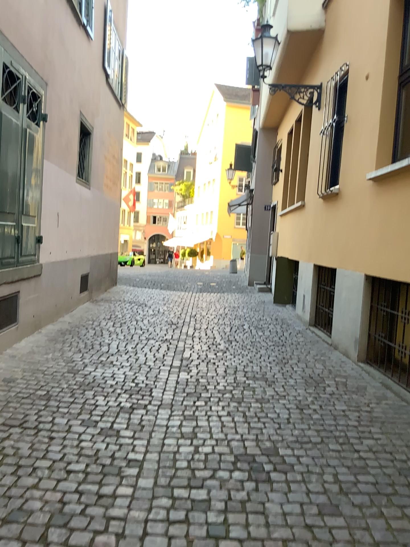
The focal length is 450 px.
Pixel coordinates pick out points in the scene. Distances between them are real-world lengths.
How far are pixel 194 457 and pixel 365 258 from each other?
309 centimetres

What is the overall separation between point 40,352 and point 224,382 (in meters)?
1.90

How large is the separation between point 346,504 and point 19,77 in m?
4.67

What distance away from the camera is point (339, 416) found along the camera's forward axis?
339cm

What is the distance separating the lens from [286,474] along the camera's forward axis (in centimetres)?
252

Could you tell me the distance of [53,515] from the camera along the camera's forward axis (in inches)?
81.1

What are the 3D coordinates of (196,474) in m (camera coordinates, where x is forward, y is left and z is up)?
(2.50, 0.04, -1.14)

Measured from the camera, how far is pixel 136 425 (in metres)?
3.14

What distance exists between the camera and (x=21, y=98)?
4.73m

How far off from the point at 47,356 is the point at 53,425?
60.6 inches

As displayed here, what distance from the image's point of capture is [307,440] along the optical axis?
9.74ft

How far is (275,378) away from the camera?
14.0 ft

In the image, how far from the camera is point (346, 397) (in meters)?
3.81

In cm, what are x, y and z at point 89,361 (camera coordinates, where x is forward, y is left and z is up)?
(447, 113, -92)

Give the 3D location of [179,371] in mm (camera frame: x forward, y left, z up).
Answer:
(4367, 239, -1006)

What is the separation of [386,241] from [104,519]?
369cm

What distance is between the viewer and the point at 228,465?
102 inches
